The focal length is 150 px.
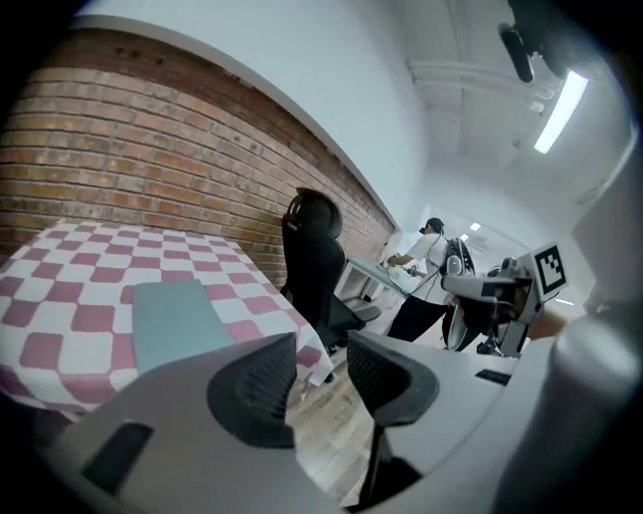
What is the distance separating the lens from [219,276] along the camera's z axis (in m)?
0.388

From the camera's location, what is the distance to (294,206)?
611mm

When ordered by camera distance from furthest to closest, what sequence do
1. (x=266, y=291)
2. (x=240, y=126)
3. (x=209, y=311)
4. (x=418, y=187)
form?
(x=418, y=187) → (x=240, y=126) → (x=266, y=291) → (x=209, y=311)

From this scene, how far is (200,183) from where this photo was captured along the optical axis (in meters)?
0.488

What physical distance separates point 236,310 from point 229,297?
49 mm

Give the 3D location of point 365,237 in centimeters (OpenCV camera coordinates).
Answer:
(54.6, -25.4, 179.2)

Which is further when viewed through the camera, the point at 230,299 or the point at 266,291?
the point at 266,291

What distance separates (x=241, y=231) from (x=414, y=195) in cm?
254.1

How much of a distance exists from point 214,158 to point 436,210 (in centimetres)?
306.5

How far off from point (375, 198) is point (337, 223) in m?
1.063

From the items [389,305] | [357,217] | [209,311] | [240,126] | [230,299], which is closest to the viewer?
[209,311]

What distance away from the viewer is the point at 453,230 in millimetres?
2152

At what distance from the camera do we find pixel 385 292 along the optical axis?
299.9 cm

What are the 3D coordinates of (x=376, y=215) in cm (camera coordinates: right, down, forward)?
(68.1, -52.4, 174.8)

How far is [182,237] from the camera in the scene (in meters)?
0.474

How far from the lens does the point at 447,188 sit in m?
1.989

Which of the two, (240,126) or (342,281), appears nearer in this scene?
(240,126)

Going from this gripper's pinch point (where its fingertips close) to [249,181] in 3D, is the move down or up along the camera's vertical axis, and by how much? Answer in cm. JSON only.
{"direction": "up", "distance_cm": 41.8}

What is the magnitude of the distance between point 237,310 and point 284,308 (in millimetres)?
124

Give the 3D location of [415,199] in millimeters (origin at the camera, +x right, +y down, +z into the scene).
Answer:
(1628, -1013, 2258)

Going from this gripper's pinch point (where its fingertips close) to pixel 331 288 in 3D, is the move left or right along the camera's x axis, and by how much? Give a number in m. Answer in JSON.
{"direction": "right", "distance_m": 0.035}

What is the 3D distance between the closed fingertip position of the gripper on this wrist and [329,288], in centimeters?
48.9

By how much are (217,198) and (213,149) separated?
209 millimetres

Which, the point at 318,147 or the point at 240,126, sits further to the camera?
the point at 318,147

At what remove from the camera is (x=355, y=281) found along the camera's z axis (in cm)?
222.8

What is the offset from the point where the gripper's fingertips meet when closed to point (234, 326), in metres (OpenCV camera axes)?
(-0.178, 0.083, 0.154)

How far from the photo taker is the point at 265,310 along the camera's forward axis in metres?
0.351
